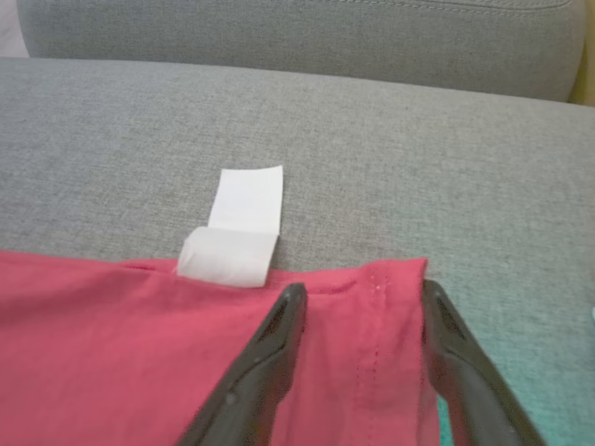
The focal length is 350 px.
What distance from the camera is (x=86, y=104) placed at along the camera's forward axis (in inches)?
7.50

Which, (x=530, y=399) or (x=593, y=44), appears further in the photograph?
(x=593, y=44)

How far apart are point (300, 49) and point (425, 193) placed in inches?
9.31

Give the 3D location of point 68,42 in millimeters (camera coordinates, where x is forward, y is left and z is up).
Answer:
(364, 203, 160)

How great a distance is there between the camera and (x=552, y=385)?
3.56 inches

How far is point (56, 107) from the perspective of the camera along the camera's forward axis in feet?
0.626

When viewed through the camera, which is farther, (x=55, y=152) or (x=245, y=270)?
(x=55, y=152)

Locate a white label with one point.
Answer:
[242,228]

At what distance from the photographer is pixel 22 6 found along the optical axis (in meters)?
0.368

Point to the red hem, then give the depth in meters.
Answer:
(371,336), 0.098 meters

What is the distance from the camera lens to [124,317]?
4.55 inches

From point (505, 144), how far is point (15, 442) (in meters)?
0.204

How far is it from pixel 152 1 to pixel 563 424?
396 millimetres

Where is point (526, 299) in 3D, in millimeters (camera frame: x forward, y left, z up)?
(107, -77, -25)

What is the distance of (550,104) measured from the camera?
187mm

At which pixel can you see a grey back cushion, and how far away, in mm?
[299,21], 316 mm

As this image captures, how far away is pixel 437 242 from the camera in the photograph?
123mm

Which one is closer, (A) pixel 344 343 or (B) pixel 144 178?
(A) pixel 344 343

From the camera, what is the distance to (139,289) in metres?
0.120

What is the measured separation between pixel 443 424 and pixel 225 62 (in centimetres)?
33.9
